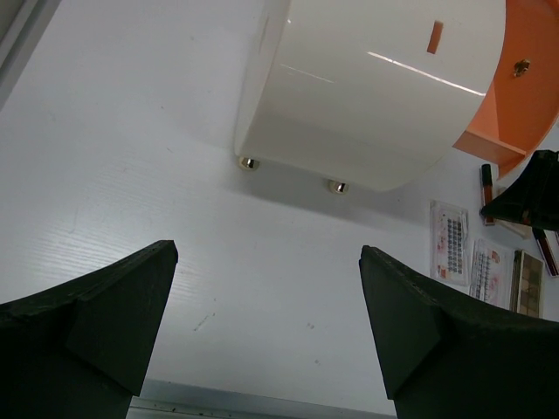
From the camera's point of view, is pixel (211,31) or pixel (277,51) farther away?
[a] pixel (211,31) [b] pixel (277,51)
a

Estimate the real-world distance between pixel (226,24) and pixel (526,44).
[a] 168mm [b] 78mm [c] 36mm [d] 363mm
d

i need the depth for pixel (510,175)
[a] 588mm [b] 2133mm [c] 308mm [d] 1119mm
a

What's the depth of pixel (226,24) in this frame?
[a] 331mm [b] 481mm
b

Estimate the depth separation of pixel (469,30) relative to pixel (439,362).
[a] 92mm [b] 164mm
b

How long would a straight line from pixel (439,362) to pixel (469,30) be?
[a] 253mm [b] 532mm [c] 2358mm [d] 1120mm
a

